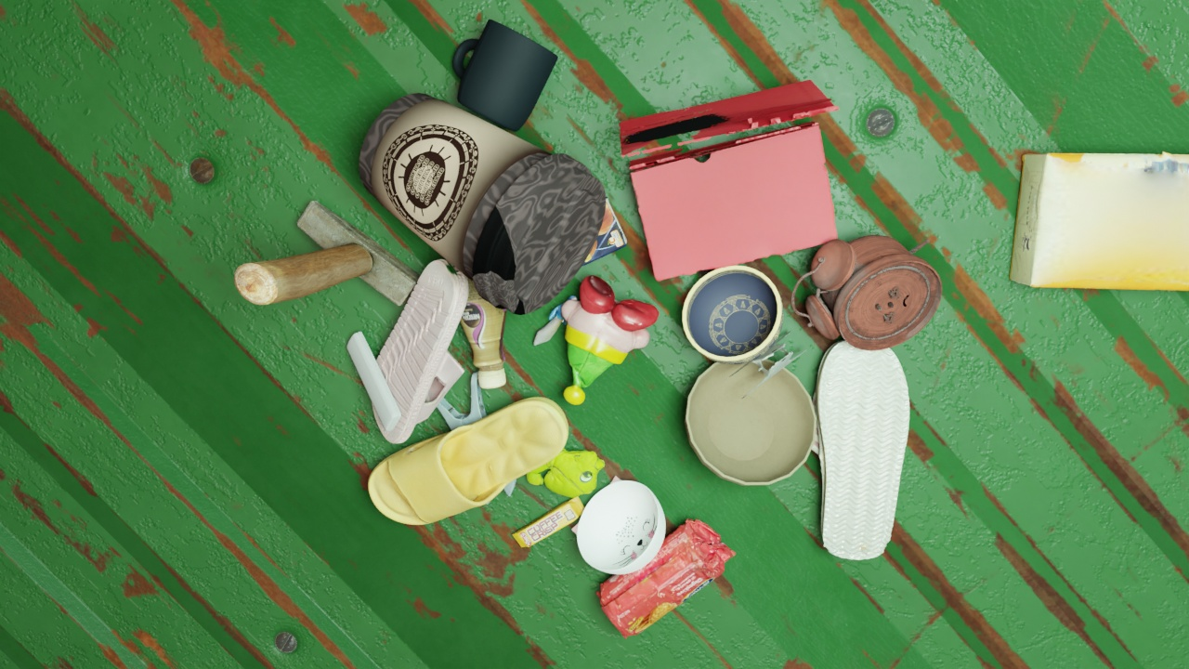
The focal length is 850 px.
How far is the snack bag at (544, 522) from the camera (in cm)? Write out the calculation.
Opposite edges: (517, 543), (583, 504)
True size across the line of sight ≈ 9.6 cm
Size in the image = √((583 - 517)² + (543 - 504)²) = 77 px
Depth = focal length · true size / size in the image = 850 · 9.6 / 77 = 106.0 cm
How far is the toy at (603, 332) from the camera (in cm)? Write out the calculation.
Opposite edges: (654, 306), (563, 398)
True size across the line of sight ≈ 15.0 cm
Size in the image = √((654 - 563)² + (398 - 306)²) = 129 px
Depth = focal length · true size / size in the image = 850 · 15.0 / 129 = 98.8 cm
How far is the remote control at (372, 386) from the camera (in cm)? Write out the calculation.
Opposite edges: (354, 333), (394, 427)
True size across the line of sight ≈ 12.2 cm
Size in the image = √((394 - 354)² + (427 - 333)²) = 102 px
Depth = focal length · true size / size in the image = 850 · 12.2 / 102 = 101.7 cm
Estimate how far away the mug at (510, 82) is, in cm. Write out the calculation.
Opposite edges: (453, 53), (539, 96)
True size across the line of sight ≈ 10.7 cm
Size in the image = √((539 - 453)² + (96 - 53)²) = 96 px
Depth = focal length · true size / size in the image = 850 · 10.7 / 96 = 94.7 cm
